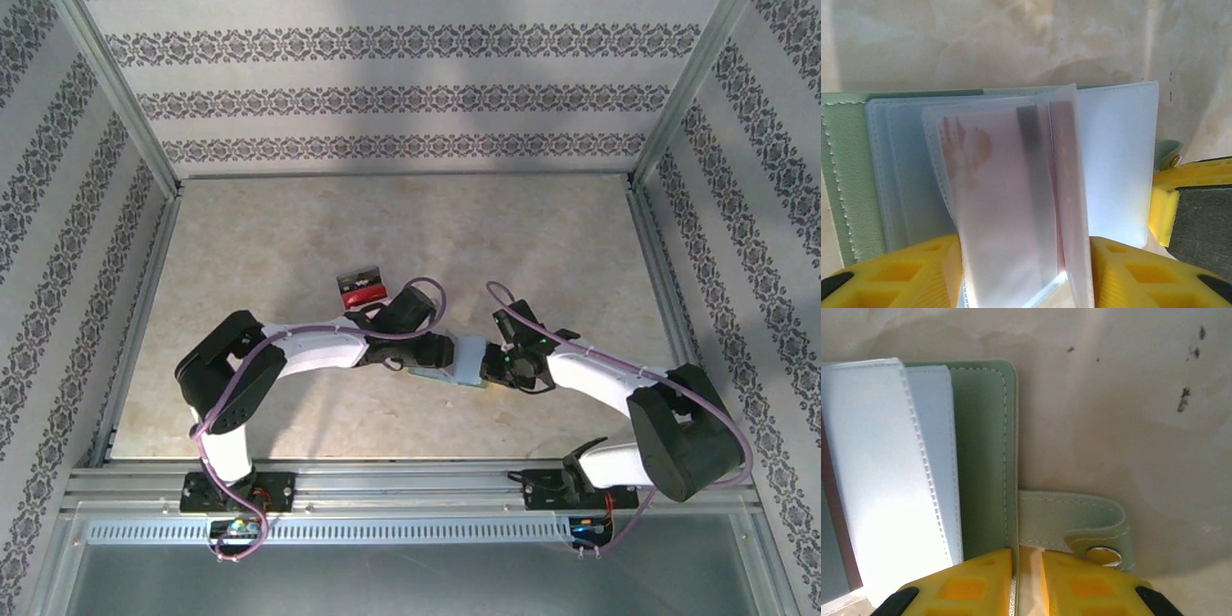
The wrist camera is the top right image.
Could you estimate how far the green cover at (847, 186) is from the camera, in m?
0.089

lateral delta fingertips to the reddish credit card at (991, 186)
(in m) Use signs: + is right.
-0.013

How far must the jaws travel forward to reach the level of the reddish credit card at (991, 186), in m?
0.014

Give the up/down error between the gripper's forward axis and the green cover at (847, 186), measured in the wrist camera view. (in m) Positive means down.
-0.023

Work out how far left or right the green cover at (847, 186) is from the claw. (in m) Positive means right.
-0.063

